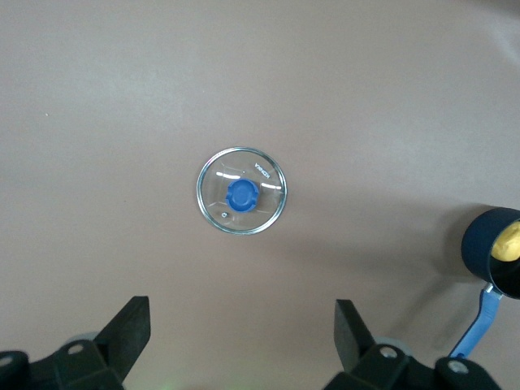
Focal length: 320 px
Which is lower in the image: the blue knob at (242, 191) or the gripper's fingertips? The gripper's fingertips
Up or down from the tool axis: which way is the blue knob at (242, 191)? Up
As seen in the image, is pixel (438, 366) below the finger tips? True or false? True
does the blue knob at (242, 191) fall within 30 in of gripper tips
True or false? True
